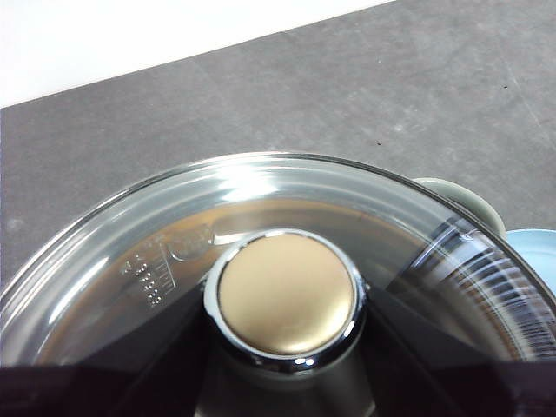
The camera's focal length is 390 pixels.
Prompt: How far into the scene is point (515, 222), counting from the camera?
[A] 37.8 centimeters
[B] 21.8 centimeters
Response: A

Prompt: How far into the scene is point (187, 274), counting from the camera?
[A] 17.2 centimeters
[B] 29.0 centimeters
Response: A

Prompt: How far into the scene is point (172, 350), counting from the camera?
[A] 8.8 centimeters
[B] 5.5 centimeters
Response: A

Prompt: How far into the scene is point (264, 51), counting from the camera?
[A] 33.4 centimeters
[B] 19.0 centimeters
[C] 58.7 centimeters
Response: C

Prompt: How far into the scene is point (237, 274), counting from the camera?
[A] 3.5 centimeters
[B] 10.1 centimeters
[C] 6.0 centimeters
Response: B

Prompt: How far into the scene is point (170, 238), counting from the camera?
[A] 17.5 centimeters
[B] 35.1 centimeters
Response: A

